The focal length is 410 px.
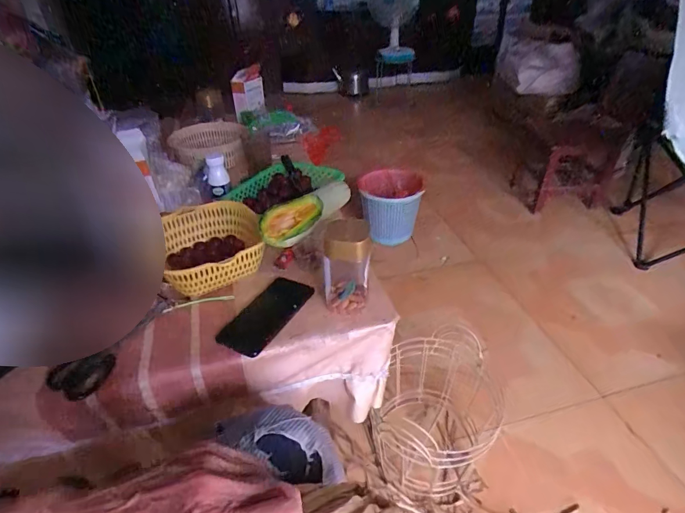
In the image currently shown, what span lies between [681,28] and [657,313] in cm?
89.0

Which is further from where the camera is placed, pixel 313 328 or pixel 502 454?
pixel 502 454

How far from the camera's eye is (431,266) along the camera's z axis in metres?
1.478

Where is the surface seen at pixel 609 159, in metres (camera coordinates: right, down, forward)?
(1.067, -0.388, 1.621)

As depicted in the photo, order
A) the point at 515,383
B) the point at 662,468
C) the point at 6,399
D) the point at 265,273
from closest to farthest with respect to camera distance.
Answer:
the point at 6,399 < the point at 265,273 < the point at 662,468 < the point at 515,383

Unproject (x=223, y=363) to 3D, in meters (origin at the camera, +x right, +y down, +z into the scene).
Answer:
(-0.166, 0.150, 0.567)

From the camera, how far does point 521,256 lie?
1.536 m

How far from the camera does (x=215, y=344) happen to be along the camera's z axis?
0.589 meters

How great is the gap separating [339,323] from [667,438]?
0.844 metres

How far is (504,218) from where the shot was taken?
167.5 cm

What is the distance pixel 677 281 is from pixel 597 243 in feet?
1.344

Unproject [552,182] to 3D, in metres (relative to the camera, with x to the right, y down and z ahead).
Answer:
(0.883, -0.312, 1.703)

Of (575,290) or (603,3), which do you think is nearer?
(575,290)

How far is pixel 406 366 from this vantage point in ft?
3.410

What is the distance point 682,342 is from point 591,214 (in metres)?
0.607

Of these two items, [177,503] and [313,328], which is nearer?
[177,503]

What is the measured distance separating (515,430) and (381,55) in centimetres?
242.6

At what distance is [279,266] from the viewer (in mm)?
733

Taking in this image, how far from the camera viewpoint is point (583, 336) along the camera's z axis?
52.77 inches

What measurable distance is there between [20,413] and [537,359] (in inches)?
43.78

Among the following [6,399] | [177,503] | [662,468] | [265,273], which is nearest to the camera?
[177,503]

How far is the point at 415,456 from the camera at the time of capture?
715mm

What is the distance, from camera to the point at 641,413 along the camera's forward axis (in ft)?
3.070
